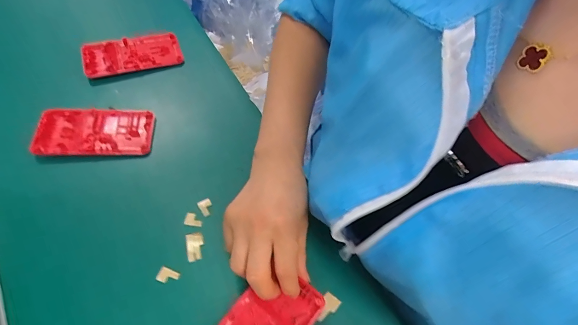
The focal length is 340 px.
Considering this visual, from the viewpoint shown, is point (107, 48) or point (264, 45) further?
point (264, 45)

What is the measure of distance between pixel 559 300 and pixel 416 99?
0.136 metres

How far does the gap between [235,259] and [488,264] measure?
0.598ft

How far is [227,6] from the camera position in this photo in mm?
784

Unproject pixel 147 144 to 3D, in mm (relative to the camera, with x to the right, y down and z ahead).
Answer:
(-162, -21, 386)

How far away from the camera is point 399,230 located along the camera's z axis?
8.67 inches

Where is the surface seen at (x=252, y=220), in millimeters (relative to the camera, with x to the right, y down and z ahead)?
(-31, 49, 283)

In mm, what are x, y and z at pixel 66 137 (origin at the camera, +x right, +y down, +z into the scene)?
(-252, -28, 382)

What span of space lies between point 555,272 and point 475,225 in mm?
43

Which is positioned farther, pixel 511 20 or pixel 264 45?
pixel 264 45

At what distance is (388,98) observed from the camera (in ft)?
0.780

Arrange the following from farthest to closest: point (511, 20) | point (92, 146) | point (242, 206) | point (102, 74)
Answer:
point (102, 74) > point (92, 146) > point (242, 206) > point (511, 20)

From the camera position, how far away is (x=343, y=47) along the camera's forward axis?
28.5cm

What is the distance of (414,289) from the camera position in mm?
234

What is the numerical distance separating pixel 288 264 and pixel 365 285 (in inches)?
3.79

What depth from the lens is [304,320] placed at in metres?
0.291

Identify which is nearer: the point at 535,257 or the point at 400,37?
the point at 535,257

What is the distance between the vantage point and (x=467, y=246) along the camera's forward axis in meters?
0.197

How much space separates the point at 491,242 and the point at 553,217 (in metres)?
0.033

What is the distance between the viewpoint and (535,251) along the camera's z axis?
178 mm

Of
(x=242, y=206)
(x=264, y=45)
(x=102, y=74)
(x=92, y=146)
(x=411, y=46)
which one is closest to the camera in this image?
(x=411, y=46)

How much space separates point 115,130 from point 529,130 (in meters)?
0.389

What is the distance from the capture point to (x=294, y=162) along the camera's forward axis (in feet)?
1.034
